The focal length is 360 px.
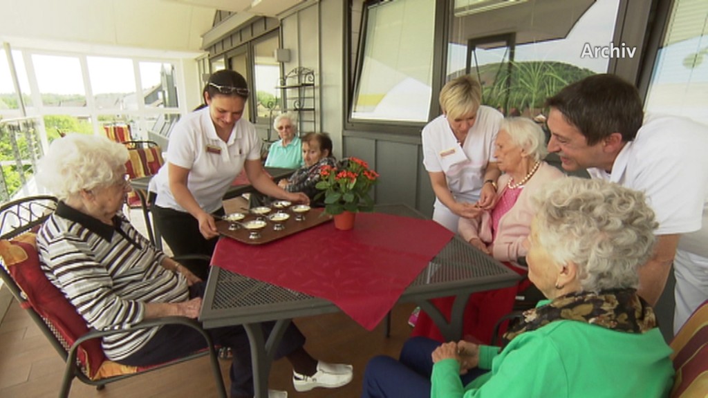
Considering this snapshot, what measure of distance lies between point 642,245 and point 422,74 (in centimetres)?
291

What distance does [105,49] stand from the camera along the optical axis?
8453 millimetres

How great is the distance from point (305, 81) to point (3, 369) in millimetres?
4139

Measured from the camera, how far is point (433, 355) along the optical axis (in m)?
1.07

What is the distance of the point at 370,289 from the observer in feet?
3.77

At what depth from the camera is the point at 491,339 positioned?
1.56 metres

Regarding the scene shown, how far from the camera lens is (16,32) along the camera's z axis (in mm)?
6809

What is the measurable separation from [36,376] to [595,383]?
8.31 ft

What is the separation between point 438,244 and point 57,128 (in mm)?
10479

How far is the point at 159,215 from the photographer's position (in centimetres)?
198

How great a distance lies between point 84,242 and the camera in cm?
123

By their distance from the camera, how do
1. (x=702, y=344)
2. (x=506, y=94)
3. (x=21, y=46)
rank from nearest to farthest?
(x=702, y=344) → (x=506, y=94) → (x=21, y=46)

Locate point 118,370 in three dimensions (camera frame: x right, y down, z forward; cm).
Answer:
(-87, 63, 132)

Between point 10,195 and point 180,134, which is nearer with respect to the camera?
point 180,134

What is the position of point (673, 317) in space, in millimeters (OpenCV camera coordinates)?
(1695, 630, 1899)

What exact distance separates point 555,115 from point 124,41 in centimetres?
920

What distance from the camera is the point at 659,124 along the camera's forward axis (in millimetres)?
1100

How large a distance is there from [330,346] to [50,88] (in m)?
10.1

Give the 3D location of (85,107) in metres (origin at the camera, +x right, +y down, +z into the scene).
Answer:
(-6.77, -2.31, 9.02)

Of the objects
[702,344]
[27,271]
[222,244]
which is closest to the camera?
[702,344]

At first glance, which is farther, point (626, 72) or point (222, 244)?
point (626, 72)

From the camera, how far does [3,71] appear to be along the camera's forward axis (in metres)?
6.00

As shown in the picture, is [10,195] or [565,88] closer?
[565,88]
